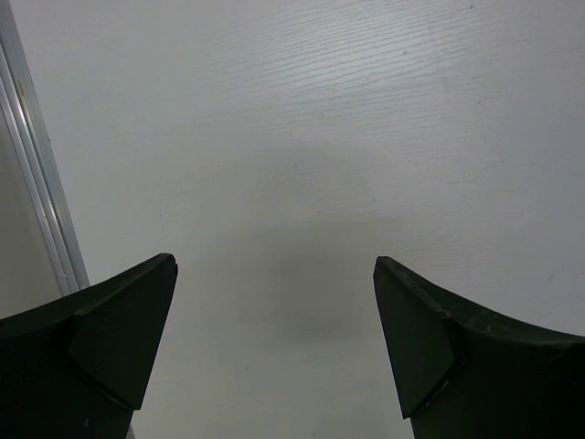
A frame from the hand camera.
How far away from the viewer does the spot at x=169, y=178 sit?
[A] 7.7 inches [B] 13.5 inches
B
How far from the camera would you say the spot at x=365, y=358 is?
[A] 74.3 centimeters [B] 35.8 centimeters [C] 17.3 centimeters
B
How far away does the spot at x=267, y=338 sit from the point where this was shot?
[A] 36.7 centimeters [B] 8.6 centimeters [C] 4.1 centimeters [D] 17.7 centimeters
A
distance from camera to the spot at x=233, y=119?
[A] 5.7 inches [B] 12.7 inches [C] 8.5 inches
B
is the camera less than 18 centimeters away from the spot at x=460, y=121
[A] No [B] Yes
A
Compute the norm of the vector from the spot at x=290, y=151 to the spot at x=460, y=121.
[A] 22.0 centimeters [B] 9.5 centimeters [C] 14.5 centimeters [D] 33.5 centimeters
C
